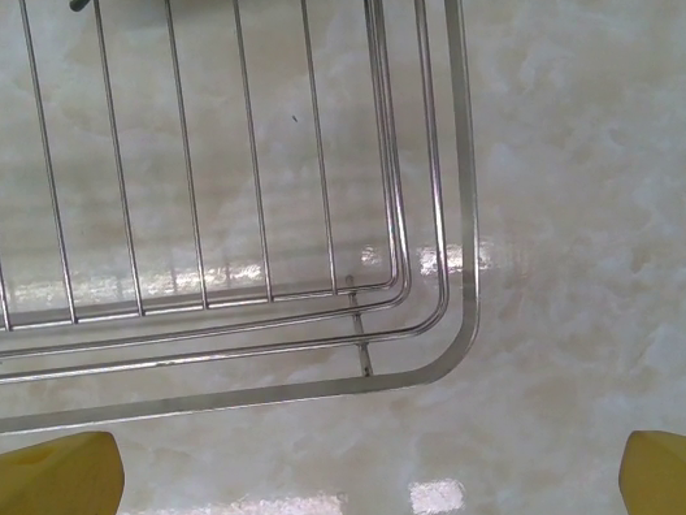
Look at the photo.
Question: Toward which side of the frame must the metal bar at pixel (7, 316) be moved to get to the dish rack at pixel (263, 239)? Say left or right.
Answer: right

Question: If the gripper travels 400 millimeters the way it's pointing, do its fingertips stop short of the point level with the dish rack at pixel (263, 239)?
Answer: no

